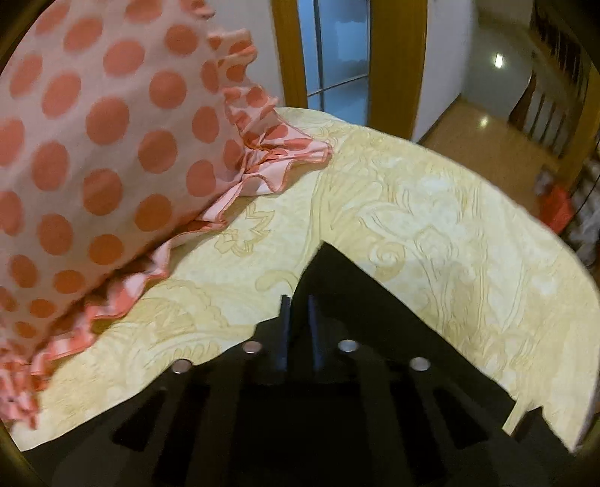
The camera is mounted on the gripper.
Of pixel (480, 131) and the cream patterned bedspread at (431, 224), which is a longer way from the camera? Pixel (480, 131)
